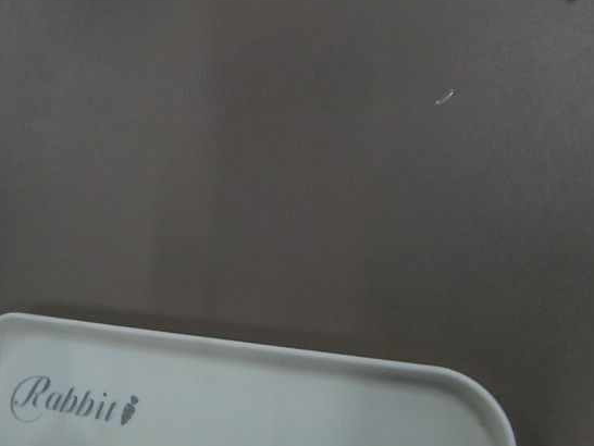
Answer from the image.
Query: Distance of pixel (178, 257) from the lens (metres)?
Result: 0.290m.
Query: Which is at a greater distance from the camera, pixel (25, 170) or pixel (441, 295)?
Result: Pixel (25, 170).
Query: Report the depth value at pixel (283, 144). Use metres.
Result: 0.288m.
